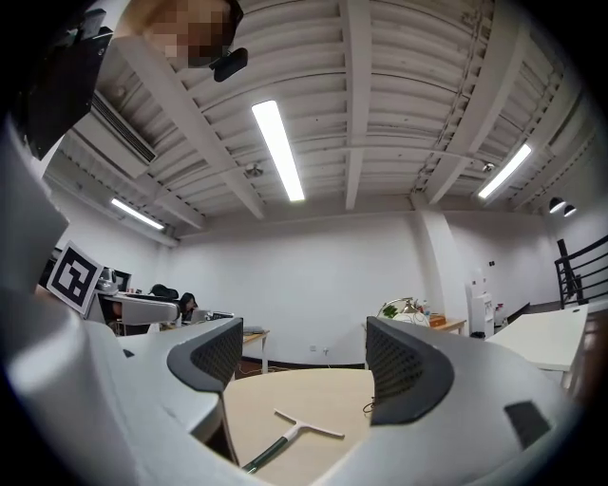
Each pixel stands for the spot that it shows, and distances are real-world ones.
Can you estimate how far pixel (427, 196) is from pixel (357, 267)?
202 centimetres

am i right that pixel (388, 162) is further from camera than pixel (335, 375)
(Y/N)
Y

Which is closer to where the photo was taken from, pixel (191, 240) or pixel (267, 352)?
Pixel (267, 352)

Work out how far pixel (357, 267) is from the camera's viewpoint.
228 centimetres

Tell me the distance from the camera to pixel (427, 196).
222 centimetres

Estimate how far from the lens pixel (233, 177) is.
179 centimetres

